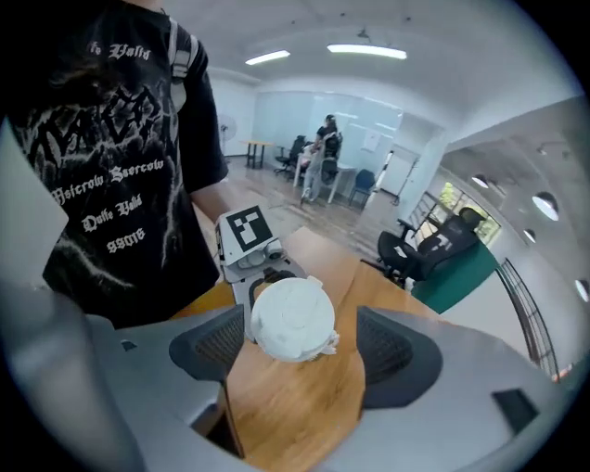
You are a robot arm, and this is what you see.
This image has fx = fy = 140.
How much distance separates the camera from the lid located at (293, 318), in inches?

about 4.7 in

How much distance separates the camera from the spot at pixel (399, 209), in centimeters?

about 348.8 cm

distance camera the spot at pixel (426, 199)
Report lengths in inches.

about 94.8 in

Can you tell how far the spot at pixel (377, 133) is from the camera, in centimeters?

about 248.8 cm

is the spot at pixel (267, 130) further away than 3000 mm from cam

yes

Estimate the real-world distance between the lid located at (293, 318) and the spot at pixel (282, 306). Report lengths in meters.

about 0.015 m

